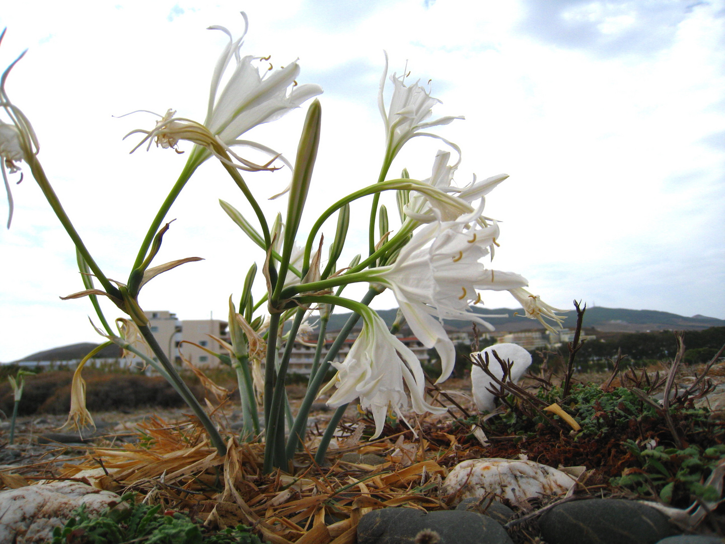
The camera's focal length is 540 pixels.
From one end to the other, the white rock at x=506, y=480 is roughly 124 millimetres.
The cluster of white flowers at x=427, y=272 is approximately 154 millimetres in width.
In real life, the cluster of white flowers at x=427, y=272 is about 260 millimetres long.
